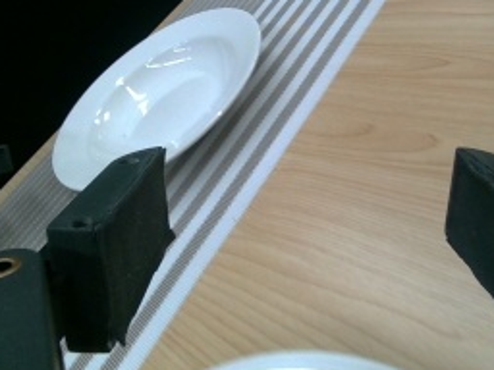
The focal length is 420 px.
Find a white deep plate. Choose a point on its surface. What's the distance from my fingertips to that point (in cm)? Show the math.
Where the fingertips would meet: at (306, 172), depth ≈ 11.2 cm
White deep plate: at (163, 91), depth ≈ 41.5 cm
Ahead = object depth - fingertip depth = 41.5 - 11.2 = 30.3 cm
Right of the fingertips ≈ -11.8 cm
Down from the fingertips ≈ -6.2 cm
Total distance = √(ahead² + right² + down²) = √(30.3² + (-11.8)² + (-6.2)²) = 33.1 cm
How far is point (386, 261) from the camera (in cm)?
20.3
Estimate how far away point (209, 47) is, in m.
0.39
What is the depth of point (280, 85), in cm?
33.7
